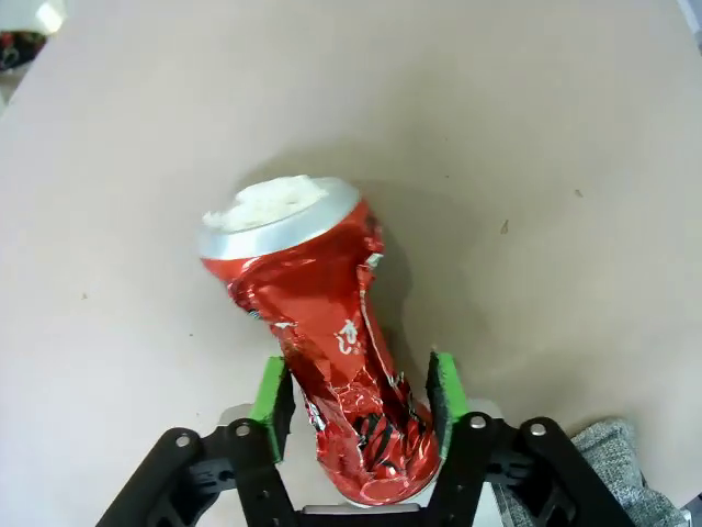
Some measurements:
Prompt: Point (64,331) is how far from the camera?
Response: 17.6 cm

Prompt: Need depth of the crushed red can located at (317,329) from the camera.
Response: 11.6 cm

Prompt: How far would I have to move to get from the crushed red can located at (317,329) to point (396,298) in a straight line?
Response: 5.1 cm

